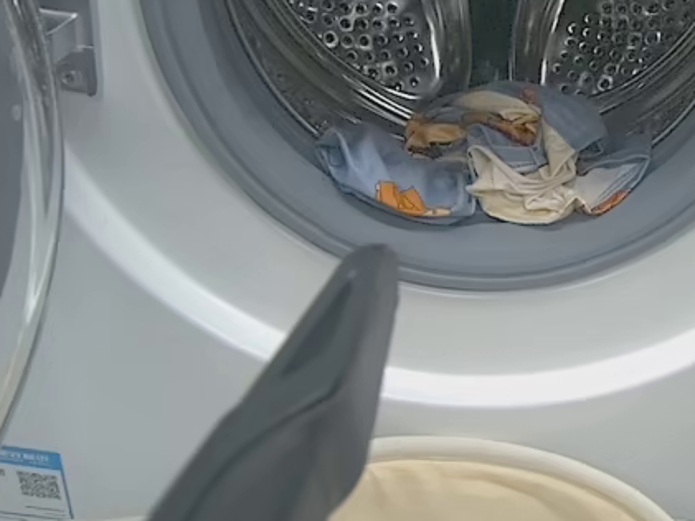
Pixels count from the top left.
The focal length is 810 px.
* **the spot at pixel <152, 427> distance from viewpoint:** 23 inches
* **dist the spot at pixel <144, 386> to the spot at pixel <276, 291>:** 4 inches
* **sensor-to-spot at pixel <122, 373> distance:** 22 inches
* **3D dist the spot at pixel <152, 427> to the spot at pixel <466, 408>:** 8 inches
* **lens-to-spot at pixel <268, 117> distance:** 20 inches
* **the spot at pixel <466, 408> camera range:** 21 inches
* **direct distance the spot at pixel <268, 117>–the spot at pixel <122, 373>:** 7 inches
